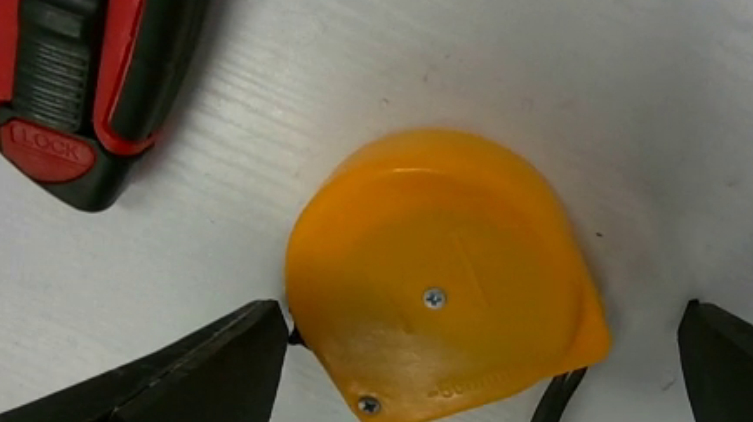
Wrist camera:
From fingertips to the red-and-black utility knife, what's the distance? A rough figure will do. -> 10 cm
